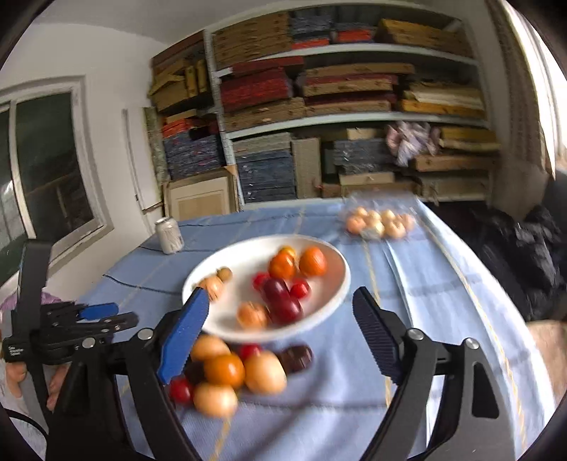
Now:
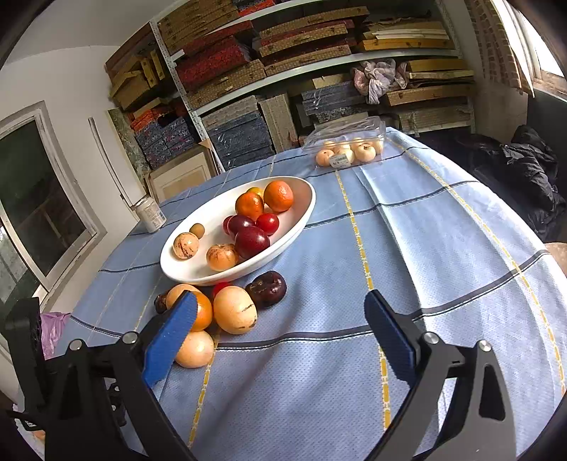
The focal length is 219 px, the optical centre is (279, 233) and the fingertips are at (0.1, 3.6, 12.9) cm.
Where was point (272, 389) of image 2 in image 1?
[293, 447]
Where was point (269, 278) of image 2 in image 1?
[300, 351]
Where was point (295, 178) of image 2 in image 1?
[329, 247]
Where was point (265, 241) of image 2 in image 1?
[299, 312]
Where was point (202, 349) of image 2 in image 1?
[227, 404]
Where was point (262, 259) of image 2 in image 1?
[294, 329]
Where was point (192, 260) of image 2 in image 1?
[216, 306]
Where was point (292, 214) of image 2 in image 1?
[324, 287]
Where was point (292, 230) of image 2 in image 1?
[325, 307]
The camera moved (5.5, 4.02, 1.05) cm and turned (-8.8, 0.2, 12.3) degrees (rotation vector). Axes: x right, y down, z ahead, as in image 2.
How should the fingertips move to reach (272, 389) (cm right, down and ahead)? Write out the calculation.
Same point in image 1: (293, 447)
Lens distortion: too large to triangulate
Depth by eye ≈ 13.8 cm
Right of the camera ≈ -0.6 cm
Down from the camera ≈ 12.2 cm
Offset = (right, down, depth) − fingertips = (-0.6, 12.2, 13.8) − (0.1, 3.6, 12.9) = (-0.7, 8.6, 0.9) cm
Is that point where the fingertips would close? no
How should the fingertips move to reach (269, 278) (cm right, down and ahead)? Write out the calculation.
Same point in image 1: (300, 351)
Lens distortion: too large to triangulate
Depth by eye ≈ 21.5 cm
Right of the camera = (x − centre x) × depth / focal length = (269 − 279) × 21.5 / 219 = -1.0 cm
Down from the camera = (y − centre y) × depth / focal length = (278 − 233) × 21.5 / 219 = 4.4 cm
Offset = (right, down, depth) − fingertips = (-1.0, 4.4, 21.5) − (0.1, 3.6, 12.9) = (-1.1, 0.8, 8.6) cm
Is that point where the fingertips would close? no
